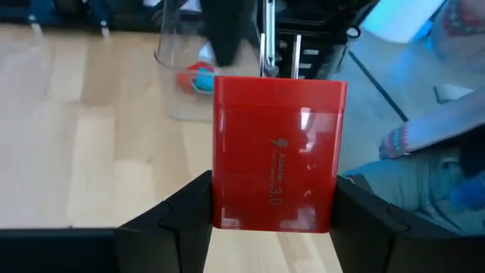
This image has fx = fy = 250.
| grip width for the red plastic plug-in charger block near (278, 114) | 4.4 cm. |
